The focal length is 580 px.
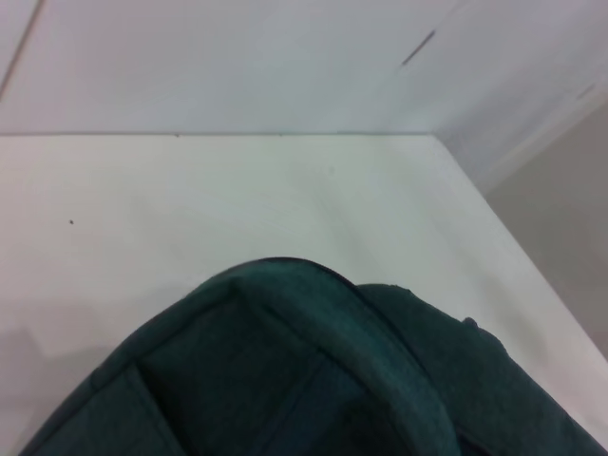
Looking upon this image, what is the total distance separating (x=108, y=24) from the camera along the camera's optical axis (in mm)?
329

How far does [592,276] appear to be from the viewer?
1.481 m

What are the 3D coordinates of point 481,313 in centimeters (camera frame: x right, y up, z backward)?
(19.7, -9.0, -62.7)

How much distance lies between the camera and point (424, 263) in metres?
0.612

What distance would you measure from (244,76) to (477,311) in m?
0.357

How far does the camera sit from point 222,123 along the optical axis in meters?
0.494

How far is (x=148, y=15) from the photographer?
0.339m

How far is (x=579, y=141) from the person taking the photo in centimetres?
141.2

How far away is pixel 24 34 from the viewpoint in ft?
1.000

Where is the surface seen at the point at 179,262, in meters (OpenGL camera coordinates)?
(-0.081, -0.022, -0.395)

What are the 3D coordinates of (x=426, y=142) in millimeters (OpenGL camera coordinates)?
(178, 122, -806)

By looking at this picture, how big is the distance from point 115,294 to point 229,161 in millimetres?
184

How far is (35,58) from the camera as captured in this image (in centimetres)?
32.3

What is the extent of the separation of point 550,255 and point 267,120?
121.8 cm

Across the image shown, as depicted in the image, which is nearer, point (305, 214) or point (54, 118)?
point (54, 118)

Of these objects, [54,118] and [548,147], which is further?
[548,147]

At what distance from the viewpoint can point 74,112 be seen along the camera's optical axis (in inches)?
14.97

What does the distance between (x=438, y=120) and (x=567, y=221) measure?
84.2 centimetres

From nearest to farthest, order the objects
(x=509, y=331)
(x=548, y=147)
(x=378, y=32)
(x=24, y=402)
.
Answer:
(x=24, y=402)
(x=378, y=32)
(x=509, y=331)
(x=548, y=147)

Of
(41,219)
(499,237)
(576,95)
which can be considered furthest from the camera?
(576,95)

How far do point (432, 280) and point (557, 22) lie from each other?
1.196ft

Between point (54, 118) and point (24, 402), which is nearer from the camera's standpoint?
point (24, 402)

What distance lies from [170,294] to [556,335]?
526 mm
